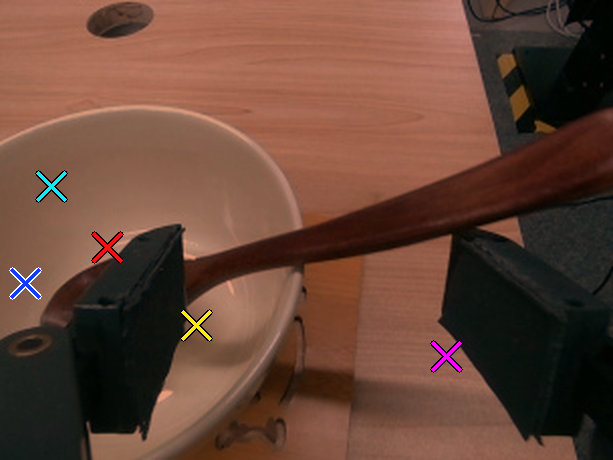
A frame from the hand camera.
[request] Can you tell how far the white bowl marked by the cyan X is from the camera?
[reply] Looks like 0.154 metres.
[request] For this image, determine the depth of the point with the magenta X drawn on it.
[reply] The camera is 0.172 metres from the point with the magenta X drawn on it.
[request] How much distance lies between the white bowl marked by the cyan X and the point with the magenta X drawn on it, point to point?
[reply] roughly 0.162 metres
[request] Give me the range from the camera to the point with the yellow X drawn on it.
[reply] Maybe 0.176 metres.
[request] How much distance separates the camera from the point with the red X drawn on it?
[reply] Approximately 0.174 metres.
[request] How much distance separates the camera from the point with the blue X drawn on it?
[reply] Maybe 0.154 metres.
